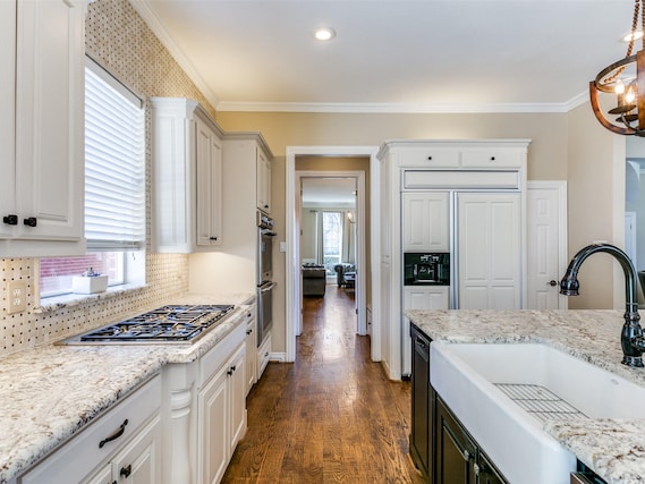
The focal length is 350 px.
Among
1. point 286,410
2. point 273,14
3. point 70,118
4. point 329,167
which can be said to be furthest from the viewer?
point 329,167

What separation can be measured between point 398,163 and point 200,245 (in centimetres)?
198

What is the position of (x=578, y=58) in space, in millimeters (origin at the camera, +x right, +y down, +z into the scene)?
(2149, -1539, 2896)

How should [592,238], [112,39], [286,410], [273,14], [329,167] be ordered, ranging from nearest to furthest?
[112,39], [273,14], [286,410], [592,238], [329,167]

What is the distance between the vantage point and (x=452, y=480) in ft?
4.42

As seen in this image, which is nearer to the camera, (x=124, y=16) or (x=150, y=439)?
(x=150, y=439)

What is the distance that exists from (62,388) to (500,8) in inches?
117

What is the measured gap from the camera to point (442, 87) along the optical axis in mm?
3443

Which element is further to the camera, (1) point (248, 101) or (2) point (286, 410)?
(1) point (248, 101)

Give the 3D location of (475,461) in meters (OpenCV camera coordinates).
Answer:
(0.49, 0.71, 1.13)

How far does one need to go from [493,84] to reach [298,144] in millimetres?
2041

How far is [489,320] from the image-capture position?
184 cm

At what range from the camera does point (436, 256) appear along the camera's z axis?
3.37 meters

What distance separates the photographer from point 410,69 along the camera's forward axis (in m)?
3.09

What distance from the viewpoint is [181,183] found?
2.36m

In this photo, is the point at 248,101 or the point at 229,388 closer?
the point at 229,388

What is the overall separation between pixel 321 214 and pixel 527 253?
8.69m

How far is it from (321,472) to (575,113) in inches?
166

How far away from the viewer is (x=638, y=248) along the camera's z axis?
640 cm

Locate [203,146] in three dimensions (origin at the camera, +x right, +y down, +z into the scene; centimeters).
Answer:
(-87, -70, 262)

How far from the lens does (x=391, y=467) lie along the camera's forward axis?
2.09 meters

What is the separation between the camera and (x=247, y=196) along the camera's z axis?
10.2ft

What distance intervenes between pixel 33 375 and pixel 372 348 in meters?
3.32
